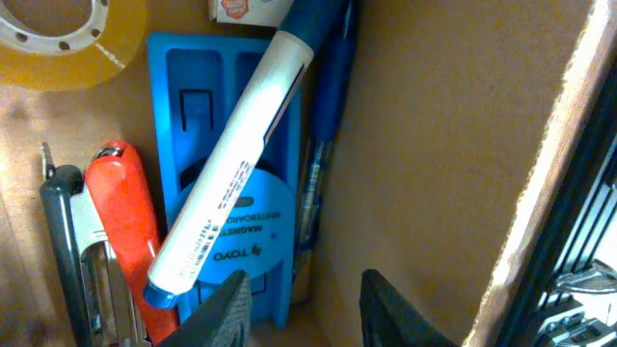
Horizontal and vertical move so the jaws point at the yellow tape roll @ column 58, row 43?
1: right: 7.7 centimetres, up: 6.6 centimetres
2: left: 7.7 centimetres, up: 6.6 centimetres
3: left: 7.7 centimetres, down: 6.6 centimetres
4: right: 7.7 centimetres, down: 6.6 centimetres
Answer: 2
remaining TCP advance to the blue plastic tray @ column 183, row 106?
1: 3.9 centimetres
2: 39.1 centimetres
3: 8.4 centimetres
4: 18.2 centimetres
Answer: 1
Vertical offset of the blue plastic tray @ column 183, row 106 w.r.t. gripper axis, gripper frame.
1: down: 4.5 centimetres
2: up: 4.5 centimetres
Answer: 2
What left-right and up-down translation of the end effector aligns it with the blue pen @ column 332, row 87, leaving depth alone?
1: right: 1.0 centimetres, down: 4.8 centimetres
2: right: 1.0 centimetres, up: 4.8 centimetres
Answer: 2
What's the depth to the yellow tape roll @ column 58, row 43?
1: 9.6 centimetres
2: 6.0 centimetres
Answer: 1
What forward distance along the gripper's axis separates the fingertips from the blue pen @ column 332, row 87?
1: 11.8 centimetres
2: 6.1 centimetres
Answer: 2
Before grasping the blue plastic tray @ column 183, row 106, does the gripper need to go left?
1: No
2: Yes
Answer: 2
